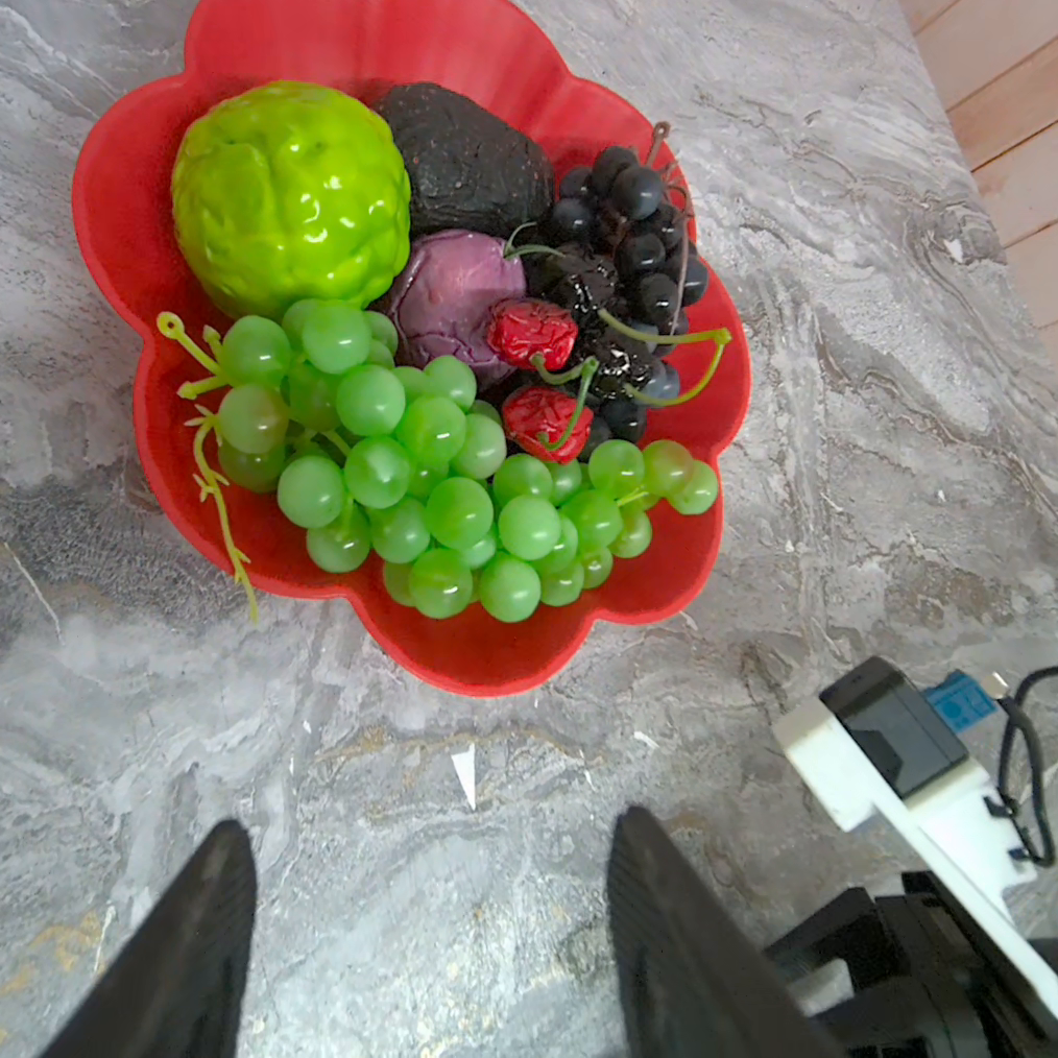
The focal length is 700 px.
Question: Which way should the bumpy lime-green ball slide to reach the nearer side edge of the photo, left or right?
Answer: left

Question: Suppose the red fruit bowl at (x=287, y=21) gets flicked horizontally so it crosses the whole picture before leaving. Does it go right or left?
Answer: right

